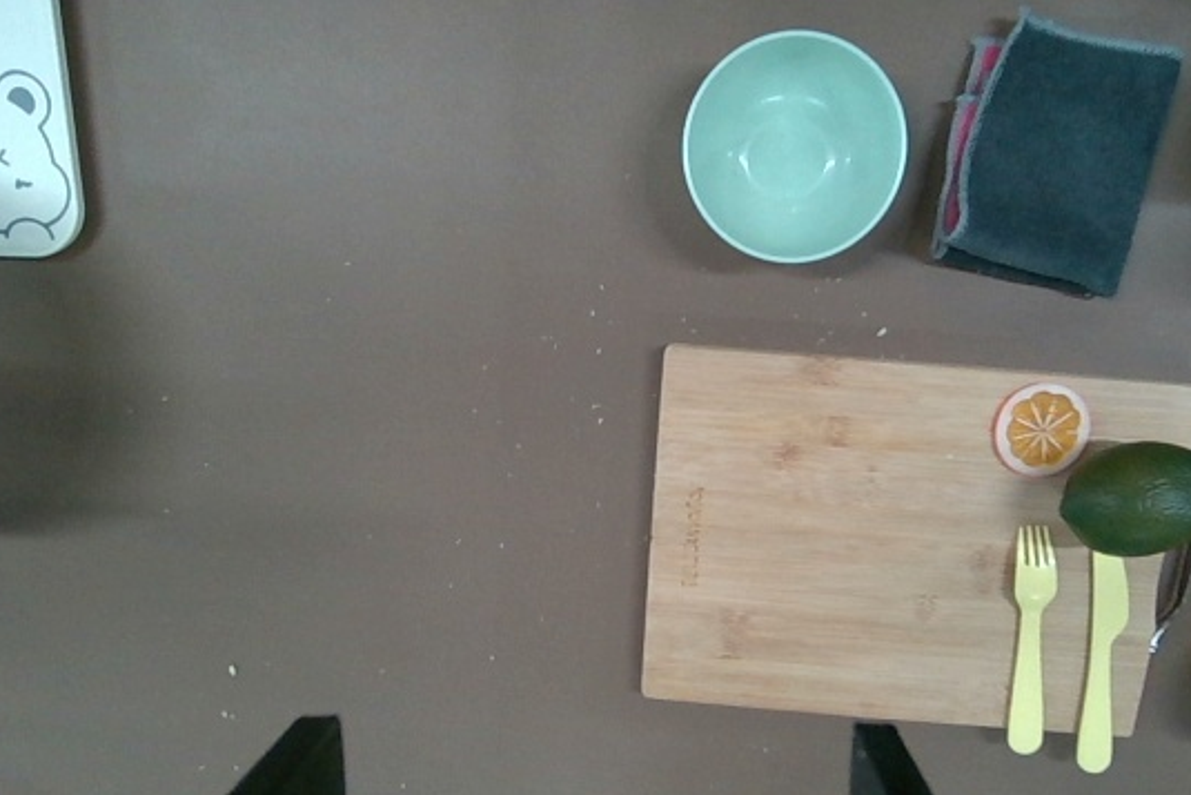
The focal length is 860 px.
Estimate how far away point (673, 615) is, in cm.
56.4
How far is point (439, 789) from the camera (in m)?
0.619
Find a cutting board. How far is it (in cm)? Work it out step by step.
Position in the image: (838, 504)
Edge pixels: (908, 719), (934, 366)
Apparent size = √((934 − 908)² + (719 − 366)²) = 354 px
Physical size ≈ 23.7 cm
Distance from the camera = focal length × physical size / apparent size = 860 × 23.7 / 354 = 57.6 cm
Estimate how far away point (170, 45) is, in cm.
51.7
